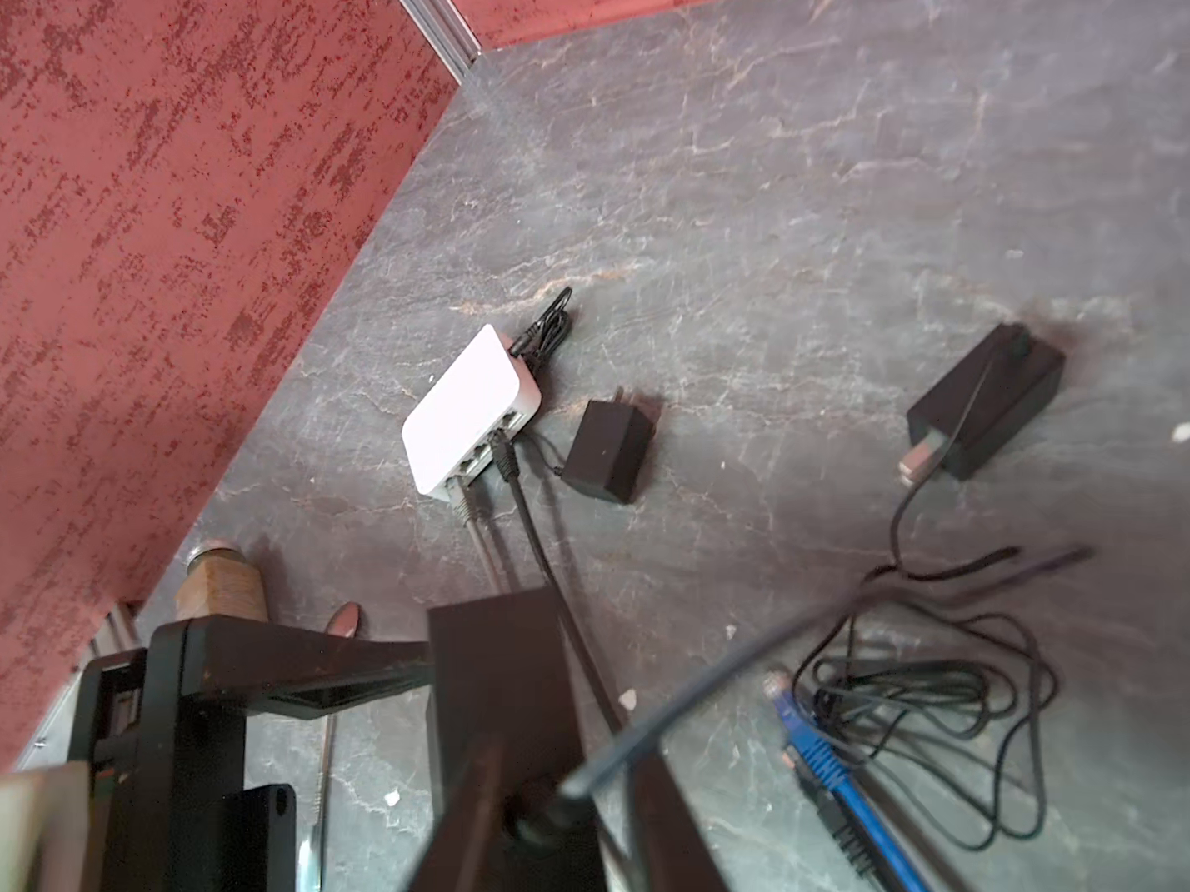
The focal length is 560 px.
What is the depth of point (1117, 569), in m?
0.202
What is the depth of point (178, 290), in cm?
58.2
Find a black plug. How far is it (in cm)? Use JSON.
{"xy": [998, 388], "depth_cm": 21.4}
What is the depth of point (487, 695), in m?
0.111
